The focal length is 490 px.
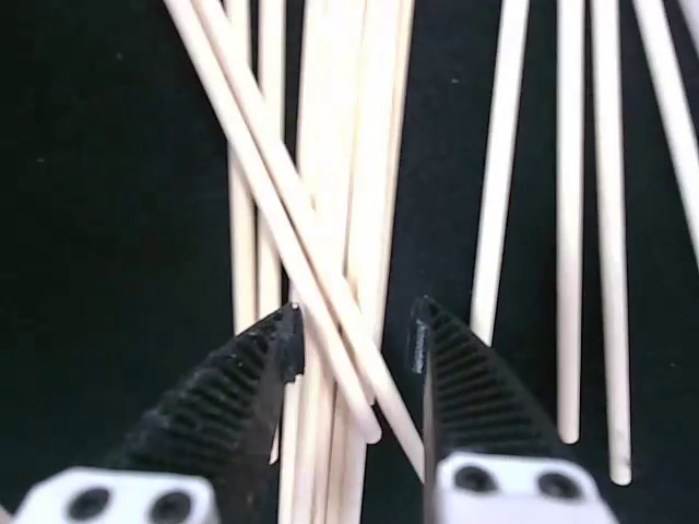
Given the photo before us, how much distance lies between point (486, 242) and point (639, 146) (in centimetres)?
4.8

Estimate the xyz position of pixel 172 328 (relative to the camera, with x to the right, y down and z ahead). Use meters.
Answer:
(-0.047, 0.020, 0.136)

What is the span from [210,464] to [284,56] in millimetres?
94

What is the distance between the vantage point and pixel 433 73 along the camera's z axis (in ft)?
0.42

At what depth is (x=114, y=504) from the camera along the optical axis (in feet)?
0.23

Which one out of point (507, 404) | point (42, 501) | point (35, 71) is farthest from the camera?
point (35, 71)

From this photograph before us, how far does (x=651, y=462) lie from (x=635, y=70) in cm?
11.5

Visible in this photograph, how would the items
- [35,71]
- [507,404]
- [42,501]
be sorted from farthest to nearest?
[35,71], [507,404], [42,501]

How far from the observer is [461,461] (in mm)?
78

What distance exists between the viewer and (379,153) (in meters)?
0.13

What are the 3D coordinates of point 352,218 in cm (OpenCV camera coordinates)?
(0.2, -1.0, 13.2)

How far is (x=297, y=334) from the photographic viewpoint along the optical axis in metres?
0.12

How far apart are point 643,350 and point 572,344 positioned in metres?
0.02

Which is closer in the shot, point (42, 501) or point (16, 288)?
point (42, 501)

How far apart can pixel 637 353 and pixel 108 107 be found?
0.16 meters

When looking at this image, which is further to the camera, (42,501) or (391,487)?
(391,487)

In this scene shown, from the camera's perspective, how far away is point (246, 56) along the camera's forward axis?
124 mm

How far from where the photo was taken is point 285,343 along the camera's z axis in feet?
0.38

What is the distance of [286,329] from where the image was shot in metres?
0.12

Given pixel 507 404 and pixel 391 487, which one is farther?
pixel 391 487

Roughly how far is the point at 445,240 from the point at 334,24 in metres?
0.06

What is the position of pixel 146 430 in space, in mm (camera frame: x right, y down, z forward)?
(-34, 31, 87)

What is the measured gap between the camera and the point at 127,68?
123 mm
